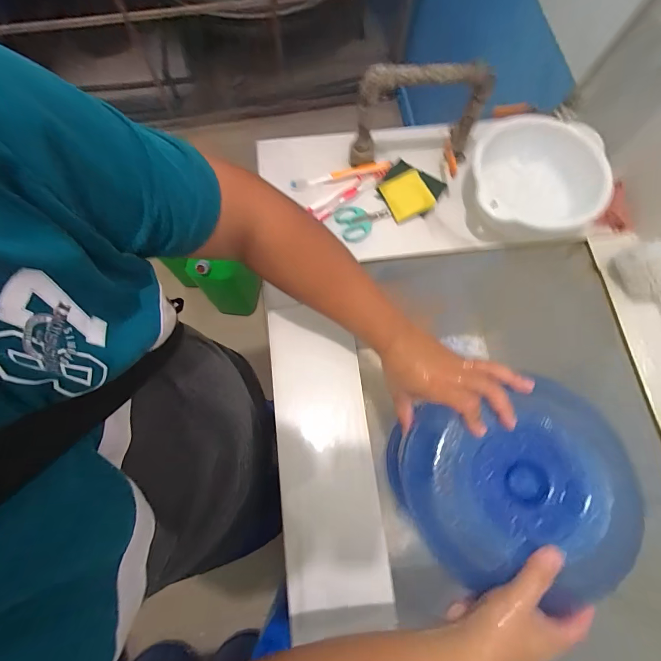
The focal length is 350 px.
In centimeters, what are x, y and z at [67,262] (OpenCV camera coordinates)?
(-15.8, -4.1, 21.1)

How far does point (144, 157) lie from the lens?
24.9 centimetres

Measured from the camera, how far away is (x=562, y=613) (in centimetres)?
34.5

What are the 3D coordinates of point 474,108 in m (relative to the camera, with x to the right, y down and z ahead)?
(0.220, -0.338, 0.534)

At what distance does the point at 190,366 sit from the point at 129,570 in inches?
7.09

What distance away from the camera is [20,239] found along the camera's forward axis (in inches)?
7.38

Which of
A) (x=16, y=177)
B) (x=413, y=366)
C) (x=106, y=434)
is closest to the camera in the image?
(x=16, y=177)

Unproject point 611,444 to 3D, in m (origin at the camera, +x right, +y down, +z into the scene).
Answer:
(0.309, 0.125, 0.386)

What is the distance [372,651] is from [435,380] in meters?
0.258

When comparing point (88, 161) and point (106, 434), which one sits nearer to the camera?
point (88, 161)

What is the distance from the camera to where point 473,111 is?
541mm

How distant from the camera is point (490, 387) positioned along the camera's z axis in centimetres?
39.6

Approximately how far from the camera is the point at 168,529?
0.964ft

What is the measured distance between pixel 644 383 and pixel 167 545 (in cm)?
67.1

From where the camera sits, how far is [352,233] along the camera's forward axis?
0.580m

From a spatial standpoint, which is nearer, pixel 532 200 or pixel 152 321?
pixel 152 321

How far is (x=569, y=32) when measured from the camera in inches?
31.25

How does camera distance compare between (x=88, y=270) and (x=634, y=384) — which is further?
(x=634, y=384)

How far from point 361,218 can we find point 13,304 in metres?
0.487

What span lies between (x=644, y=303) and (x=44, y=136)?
2.376ft

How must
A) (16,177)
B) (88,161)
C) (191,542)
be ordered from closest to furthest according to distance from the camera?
1. (16,177)
2. (88,161)
3. (191,542)

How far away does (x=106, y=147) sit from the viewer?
22.7cm

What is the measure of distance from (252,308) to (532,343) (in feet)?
3.436
